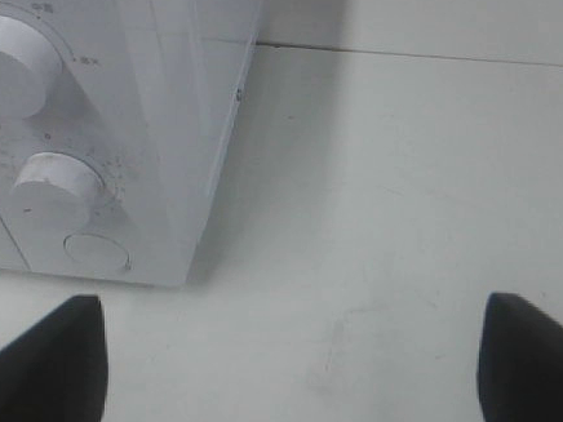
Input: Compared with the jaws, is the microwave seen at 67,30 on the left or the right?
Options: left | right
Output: left
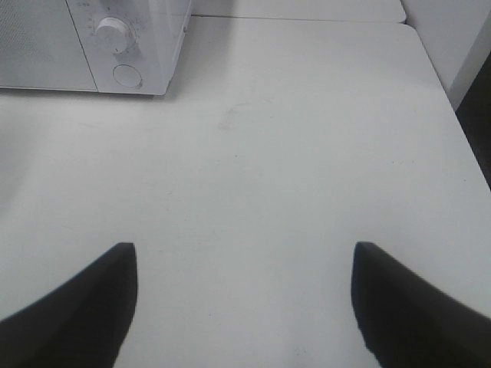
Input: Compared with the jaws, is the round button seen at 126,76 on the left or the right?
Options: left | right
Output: left
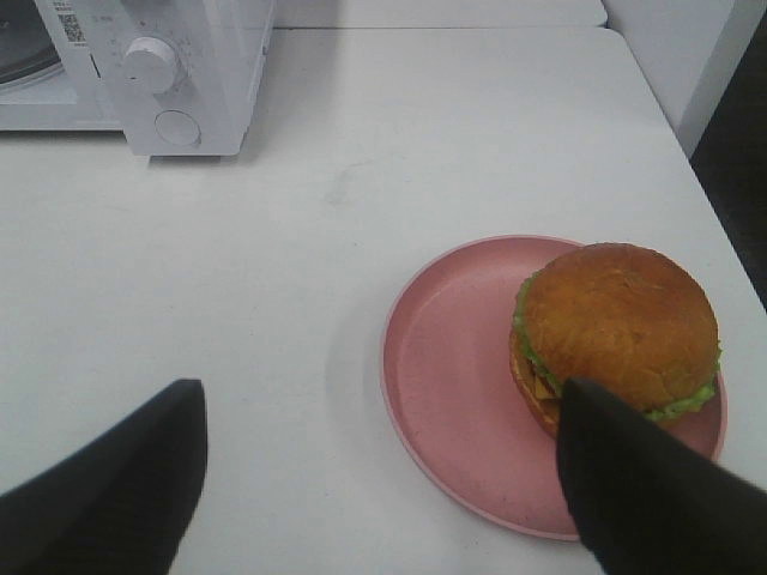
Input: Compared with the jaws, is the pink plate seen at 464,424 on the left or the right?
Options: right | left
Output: right
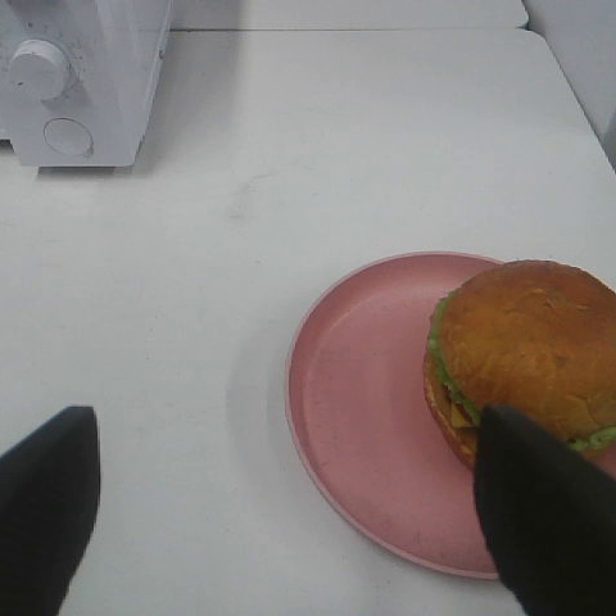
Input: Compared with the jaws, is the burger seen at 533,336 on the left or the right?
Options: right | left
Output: right
